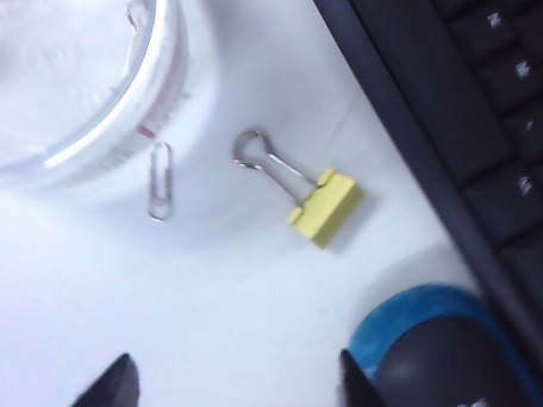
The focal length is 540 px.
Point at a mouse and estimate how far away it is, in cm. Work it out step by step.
Position in the image: (432, 367)
Edge pixels: (341, 359), (524, 359)
Apparent span = 524 - 341 = 183 px
True span ≈ 6.0 cm
Depth = focal length · true span / apparent span = 540 · 6.0 / 183 = 17.7 cm
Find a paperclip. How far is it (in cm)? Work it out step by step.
Position in the image: (160, 182)
Edge pixels: (160, 142), (160, 221)
Apparent span = 221 - 142 = 79 px
True span ≈ 2.9 cm
Depth = focal length · true span / apparent span = 540 · 2.9 / 79 = 19.8 cm
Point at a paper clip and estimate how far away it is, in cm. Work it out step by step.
Position in the image: (318, 214)
Edge pixels: (237, 137), (344, 220)
Apparent span = √((344 - 237)² + (220 - 137)²) = 135 px
True span ≈ 5.0 cm
Depth = focal length · true span / apparent span = 540 · 5.0 / 135 = 20.0 cm
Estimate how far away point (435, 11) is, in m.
0.188
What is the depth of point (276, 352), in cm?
19.4
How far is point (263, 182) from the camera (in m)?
0.199
